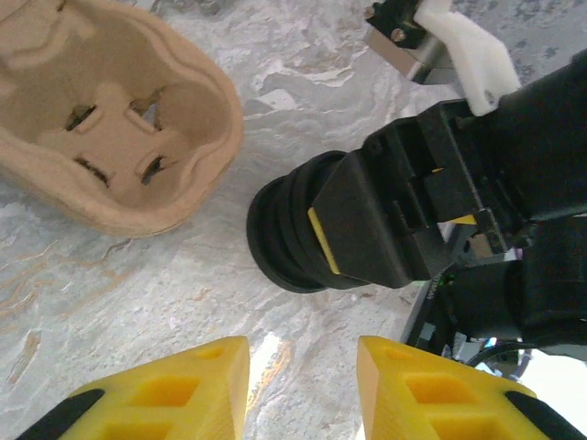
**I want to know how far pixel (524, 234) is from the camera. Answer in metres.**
about 0.144 metres

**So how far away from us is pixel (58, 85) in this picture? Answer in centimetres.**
about 17.4 centimetres

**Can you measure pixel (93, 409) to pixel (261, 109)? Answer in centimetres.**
about 25.8 centimetres

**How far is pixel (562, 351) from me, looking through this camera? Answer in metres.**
about 0.236 metres

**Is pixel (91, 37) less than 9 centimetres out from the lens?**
no

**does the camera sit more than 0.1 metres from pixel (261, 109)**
yes

